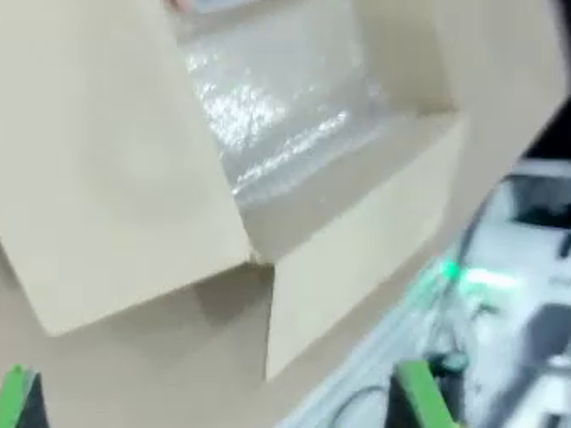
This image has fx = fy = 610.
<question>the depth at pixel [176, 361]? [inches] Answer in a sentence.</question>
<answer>I'd estimate 17.7 in.</answer>
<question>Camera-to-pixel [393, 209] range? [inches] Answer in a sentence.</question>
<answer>It's 18.0 in away.</answer>
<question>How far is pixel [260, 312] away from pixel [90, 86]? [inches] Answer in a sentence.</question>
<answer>It's about 10.4 in.</answer>
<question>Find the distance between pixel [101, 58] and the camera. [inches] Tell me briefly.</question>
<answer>Roughly 11.7 in.</answer>
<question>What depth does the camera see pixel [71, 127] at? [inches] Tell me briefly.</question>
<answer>Somewhere near 11.9 in.</answer>
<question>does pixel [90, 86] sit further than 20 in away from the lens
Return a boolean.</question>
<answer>false</answer>
